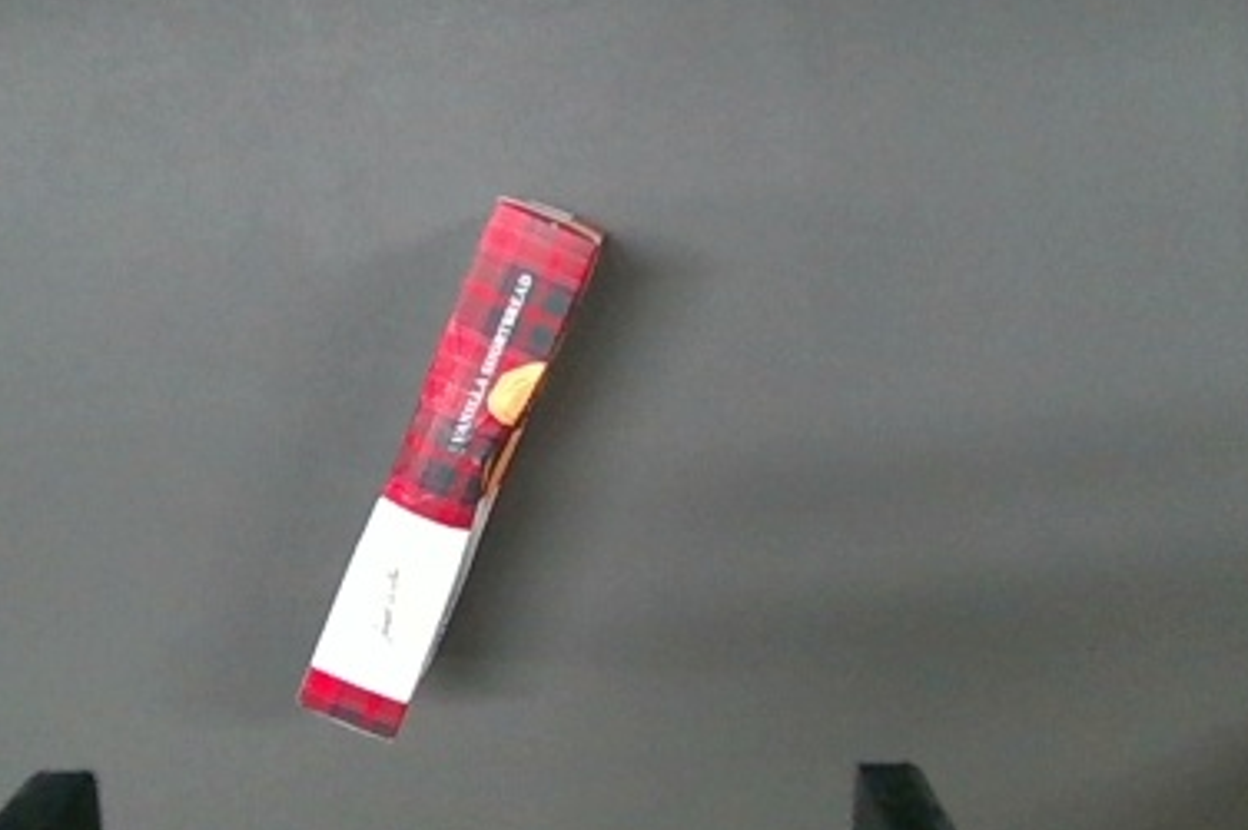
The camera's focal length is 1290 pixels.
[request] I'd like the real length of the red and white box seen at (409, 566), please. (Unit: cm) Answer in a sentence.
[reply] I make the red and white box seen at (409, 566) about 21.9 cm.
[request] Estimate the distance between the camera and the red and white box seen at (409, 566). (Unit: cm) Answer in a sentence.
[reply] It's 48.5 cm away.
